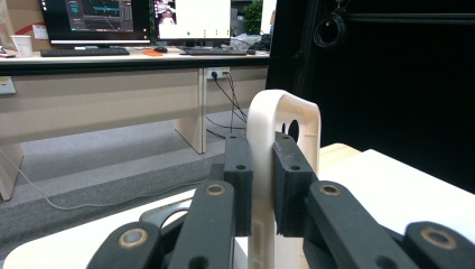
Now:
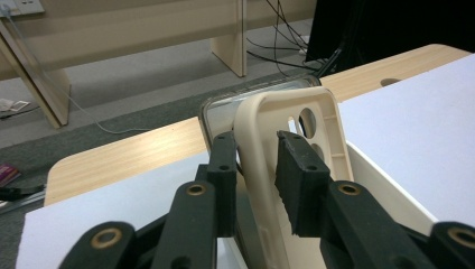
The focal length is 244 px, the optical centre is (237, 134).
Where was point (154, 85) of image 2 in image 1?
[114, 159]
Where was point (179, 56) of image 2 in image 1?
[143, 131]
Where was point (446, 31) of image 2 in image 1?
[359, 126]
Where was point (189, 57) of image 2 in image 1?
[153, 133]
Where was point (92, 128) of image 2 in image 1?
[39, 203]
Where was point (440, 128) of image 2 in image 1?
hidden
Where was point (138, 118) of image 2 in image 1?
[93, 193]
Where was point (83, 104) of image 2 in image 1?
[34, 178]
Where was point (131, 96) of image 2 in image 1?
[89, 170]
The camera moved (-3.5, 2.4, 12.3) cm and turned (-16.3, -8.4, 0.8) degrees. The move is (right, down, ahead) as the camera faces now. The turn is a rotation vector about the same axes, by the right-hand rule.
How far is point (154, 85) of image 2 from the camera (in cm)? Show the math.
Same point in image 1: (114, 159)
Lens distortion: small
Corrected for the turn = (114, 159) rotated by (16.3, 8.4, -0.8) degrees = (155, 91)
Disparity in y = 91 − 85 = 6 px, too small to triangulate
Estimated depth ≈ 174.7 cm
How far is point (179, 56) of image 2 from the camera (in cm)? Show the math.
Same point in image 1: (143, 131)
Lens distortion: small
Corrected for the turn = (143, 131) rotated by (16.3, 8.4, -0.8) degrees = (179, 62)
Disparity in y = 62 − 56 = 6 px, too small to triangulate
Estimated depth ≈ 210.1 cm
